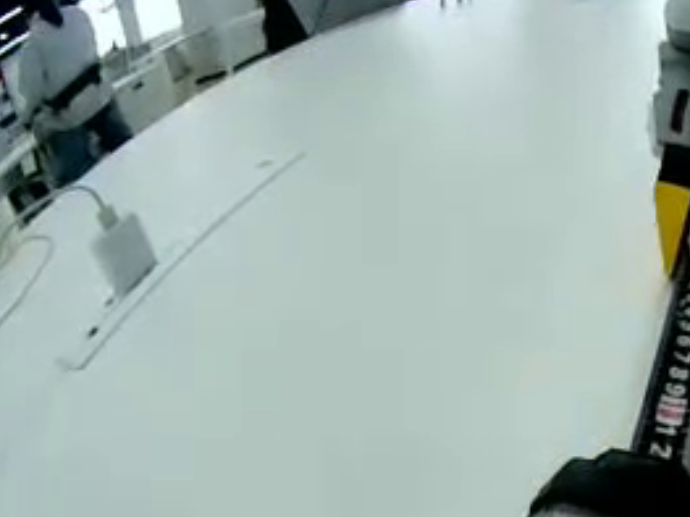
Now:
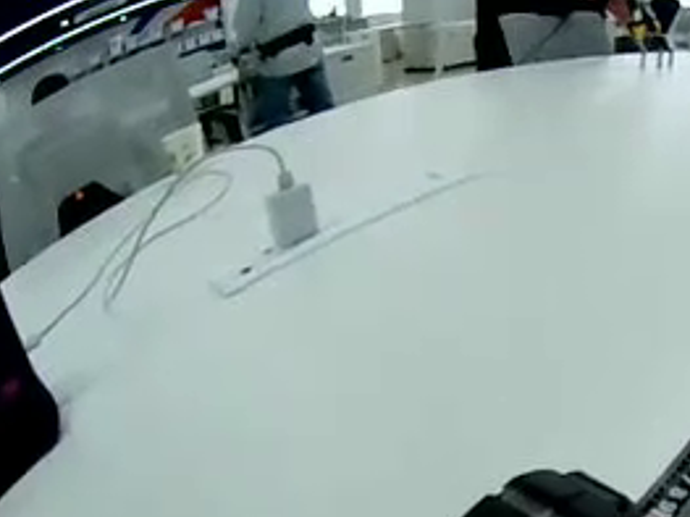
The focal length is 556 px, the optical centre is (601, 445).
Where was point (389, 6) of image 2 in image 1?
[168, 23]
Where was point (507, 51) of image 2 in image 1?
[300, 23]
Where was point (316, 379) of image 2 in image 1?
[204, 429]
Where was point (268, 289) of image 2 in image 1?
[120, 343]
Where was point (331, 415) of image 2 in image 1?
[238, 466]
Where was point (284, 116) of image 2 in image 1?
[88, 163]
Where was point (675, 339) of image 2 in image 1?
[585, 264]
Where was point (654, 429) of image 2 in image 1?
[604, 367]
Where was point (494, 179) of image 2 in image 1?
[325, 151]
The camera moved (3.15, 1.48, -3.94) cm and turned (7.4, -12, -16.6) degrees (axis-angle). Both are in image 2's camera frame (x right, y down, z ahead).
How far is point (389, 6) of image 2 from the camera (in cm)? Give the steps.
In image 1: (168, 23)
Lens distortion: too large to triangulate
Depth ≈ 437.0 cm
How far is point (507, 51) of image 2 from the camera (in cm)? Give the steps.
In image 1: (300, 23)
Lens distortion: too large to triangulate
Depth ≈ 122.4 cm
